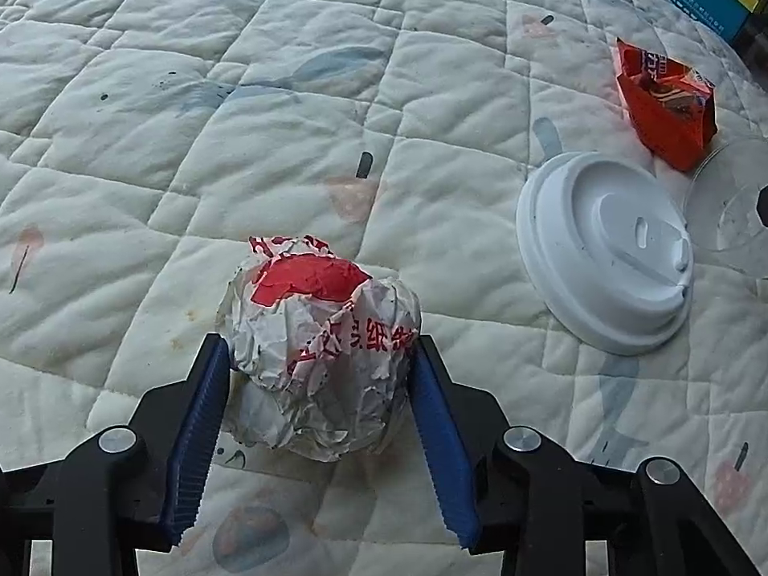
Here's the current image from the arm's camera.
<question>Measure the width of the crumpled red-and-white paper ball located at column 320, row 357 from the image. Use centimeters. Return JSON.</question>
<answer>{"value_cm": 4.7}</answer>
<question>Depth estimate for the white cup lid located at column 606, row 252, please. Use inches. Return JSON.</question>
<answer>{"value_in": 6.5}</answer>
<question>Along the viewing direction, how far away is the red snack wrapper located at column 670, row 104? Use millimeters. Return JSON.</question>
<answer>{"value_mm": 211}</answer>
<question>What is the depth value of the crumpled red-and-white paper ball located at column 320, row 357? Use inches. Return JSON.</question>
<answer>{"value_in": 3.9}</answer>
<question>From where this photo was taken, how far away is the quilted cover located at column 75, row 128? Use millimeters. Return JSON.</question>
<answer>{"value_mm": 194}</answer>
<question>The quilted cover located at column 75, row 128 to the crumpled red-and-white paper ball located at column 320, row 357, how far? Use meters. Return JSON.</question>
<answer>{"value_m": 0.157}</answer>
